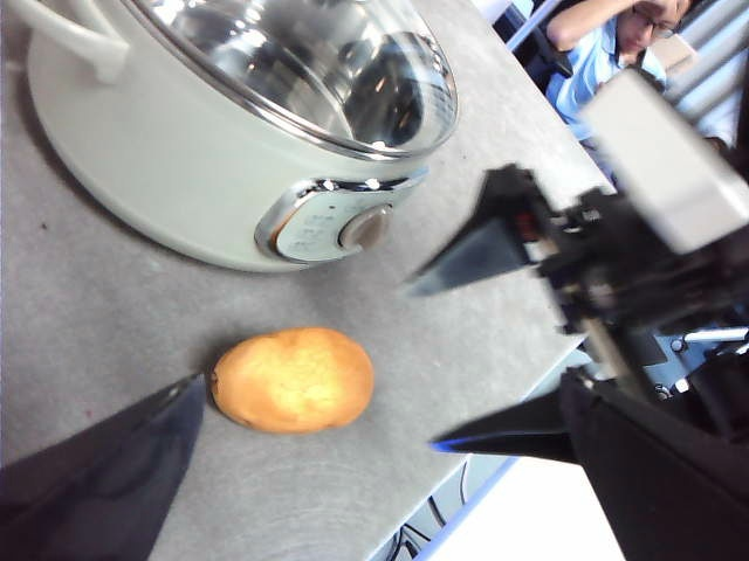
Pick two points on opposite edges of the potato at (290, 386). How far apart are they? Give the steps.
True size ≈ 5.8 cm
Opposite edges: (287, 329), (294, 433)
Size in the image = √((294 − 287)² + (433 − 329)²) = 104 px
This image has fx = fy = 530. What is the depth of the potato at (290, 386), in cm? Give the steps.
Depth = focal length × true size / size in the image = 530 × 5.8 / 104 = 29.6 cm
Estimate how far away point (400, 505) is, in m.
0.343
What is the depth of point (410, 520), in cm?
34.3
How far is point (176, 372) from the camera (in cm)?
29.9
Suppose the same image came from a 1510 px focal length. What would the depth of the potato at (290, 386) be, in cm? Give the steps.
Depth = focal length × true size / size in the image = 1510 × 5.8 / 104 = 84.2 cm
